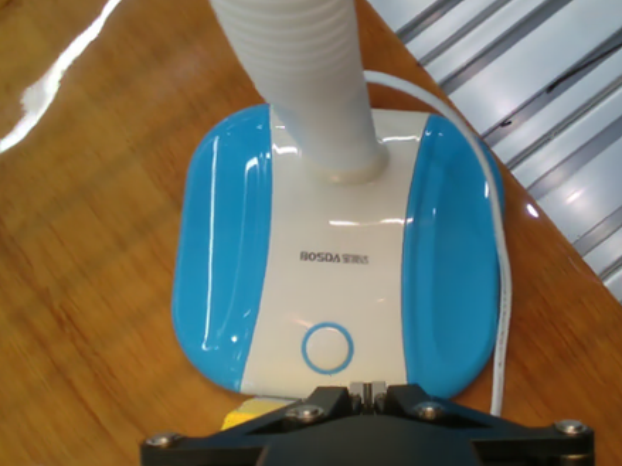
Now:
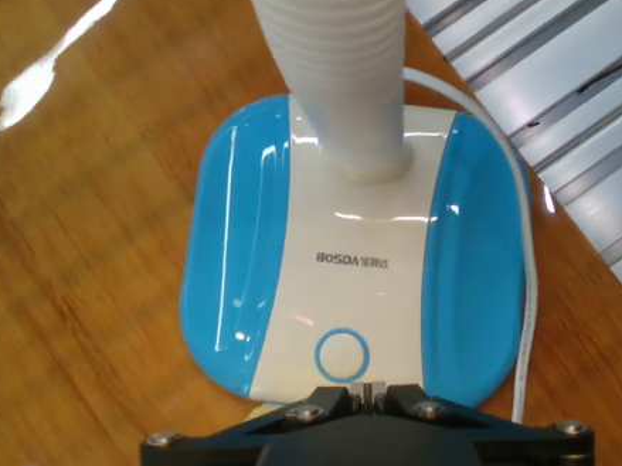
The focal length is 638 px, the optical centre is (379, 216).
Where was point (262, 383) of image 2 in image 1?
[252, 377]
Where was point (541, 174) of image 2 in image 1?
[515, 170]
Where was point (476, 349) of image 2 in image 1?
[456, 338]
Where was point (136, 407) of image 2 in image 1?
[134, 408]
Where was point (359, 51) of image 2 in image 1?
[312, 54]
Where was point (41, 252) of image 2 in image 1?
[39, 264]
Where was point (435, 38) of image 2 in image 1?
[409, 44]
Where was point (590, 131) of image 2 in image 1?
[559, 126]
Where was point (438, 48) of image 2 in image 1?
[411, 54]
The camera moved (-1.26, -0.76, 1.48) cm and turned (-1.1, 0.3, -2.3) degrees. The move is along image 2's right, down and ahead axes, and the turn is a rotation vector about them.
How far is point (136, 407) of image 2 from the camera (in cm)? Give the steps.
Same point in image 1: (134, 408)
Lens distortion: small
With the camera's turn undone = (134, 408) rotated by (1.1, -0.3, 2.3) degrees = (124, 385)
Parallax in y = 385 - 407 = -22 px
Pixels from centre = 385 - 216 = 169 px
Depth = (focal length * move down - pixels from centre * move ahead) / parallax = (638 * (-0.76) - 169 * 1.48) / (-22) = (-484.88 - 250.12) / (-22) = -735 / (-22) = 33.4 cm
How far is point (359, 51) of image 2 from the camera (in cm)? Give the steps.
Same point in image 1: (312, 54)
Lens distortion: small
With the camera's turn undone = (312, 54) rotated by (1.1, -0.3, 2.3) degrees = (315, 38)
Parallax in x = 315 - 359 = -44 px
Pixels from centre = 315 - 379 = -64 px
Depth = (focal length * move right - pixels from centre * move ahead) / parallax = (638 * (-1.26) - (-64) * 1.48) / (-44) = (-803.88 - (-94.72)) / (-44) = -709.16 / (-44) = 16.1 cm
